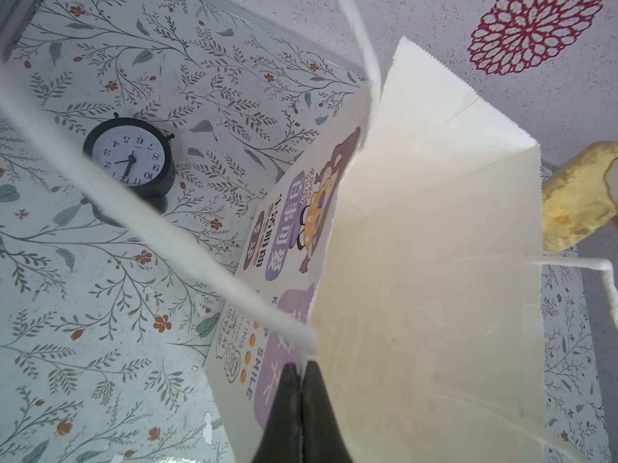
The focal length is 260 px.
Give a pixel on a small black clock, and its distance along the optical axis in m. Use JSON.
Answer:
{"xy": [129, 161], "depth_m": 0.290}

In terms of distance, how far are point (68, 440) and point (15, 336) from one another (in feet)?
0.359

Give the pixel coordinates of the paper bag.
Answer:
(436, 280)

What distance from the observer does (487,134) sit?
154mm

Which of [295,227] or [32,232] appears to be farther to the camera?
[32,232]

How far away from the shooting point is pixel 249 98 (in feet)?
1.314

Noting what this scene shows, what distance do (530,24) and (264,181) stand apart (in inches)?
19.88

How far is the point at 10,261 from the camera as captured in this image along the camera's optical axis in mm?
259

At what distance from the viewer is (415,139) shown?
17.1cm

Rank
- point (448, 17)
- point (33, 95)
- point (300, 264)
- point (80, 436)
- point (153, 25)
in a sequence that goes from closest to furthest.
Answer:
1. point (300, 264)
2. point (80, 436)
3. point (33, 95)
4. point (153, 25)
5. point (448, 17)

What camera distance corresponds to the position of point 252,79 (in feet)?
1.346

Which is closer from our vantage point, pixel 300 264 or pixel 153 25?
pixel 300 264

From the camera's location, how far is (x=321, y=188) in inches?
4.98

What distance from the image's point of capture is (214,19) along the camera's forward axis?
40.8 centimetres

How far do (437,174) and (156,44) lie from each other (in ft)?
1.359

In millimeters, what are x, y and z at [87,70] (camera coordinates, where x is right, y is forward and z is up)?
(-283, 323, 193)

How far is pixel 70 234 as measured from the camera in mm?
282

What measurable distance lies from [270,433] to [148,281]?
297 mm

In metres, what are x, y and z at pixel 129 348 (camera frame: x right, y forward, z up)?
(-0.197, 0.281, -0.120)
